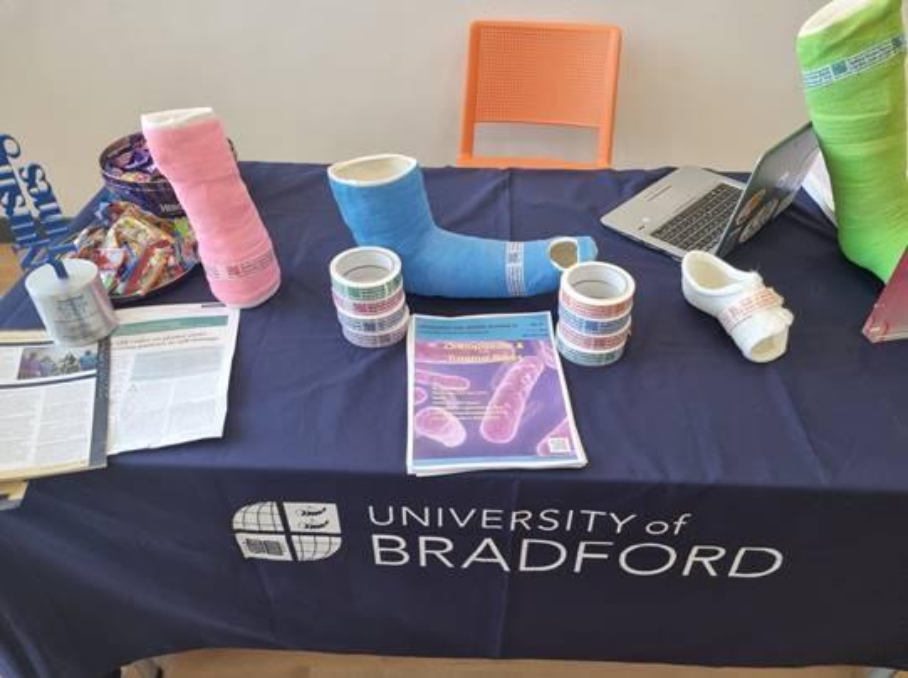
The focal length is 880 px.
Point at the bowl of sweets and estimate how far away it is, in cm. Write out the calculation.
Position in the image: (136, 250)
Endpoints: (67, 237), (197, 262)
Apparent size = √((197 − 67)² + (262 − 237)²) = 132 px
True size ≈ 19.9 cm
Distance from the camera = focal length × true size / apparent size = 880 × 19.9 / 132 = 132.7 cm
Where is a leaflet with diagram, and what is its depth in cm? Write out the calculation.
Position in the image: (487, 396)
Endpoints: (408, 353), (584, 455)
Apparent size = √((584 − 408)² + (455 − 353)²) = 203 px
True size ≈ 26.4 cm
Distance from the camera = focal length × true size / apparent size = 880 × 26.4 / 203 = 114.4 cm
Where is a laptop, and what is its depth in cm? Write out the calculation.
Position in the image: (715, 202)
Endpoints: (608, 227), (818, 151)
Apparent size = √((818 − 608)² + (227 − 151)²) = 223 px
True size ≈ 35.9 cm
Distance from the camera = focal length × true size / apparent size = 880 × 35.9 / 223 = 141.7 cm
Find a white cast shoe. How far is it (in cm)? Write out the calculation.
Position in the image: (737, 304)
Endpoints: (685, 255), (786, 348)
Apparent size = √((786 − 685)² + (348 − 255)²) = 137 px
True size ≈ 18.4 cm
Distance from the camera = focal length × true size / apparent size = 880 × 18.4 / 137 = 118.2 cm
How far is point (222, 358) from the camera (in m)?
1.19
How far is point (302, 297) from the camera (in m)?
1.30
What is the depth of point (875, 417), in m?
1.11
